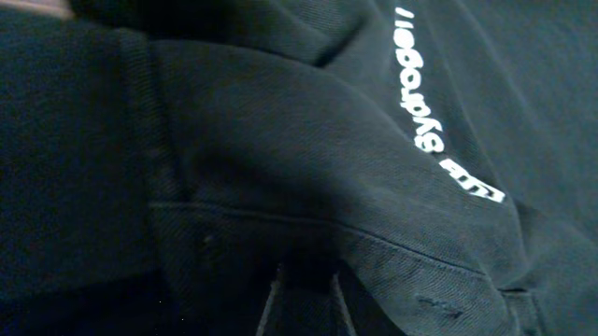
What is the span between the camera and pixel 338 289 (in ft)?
0.24

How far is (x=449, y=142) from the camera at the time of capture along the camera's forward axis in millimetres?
147

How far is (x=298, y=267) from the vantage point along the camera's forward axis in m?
0.09
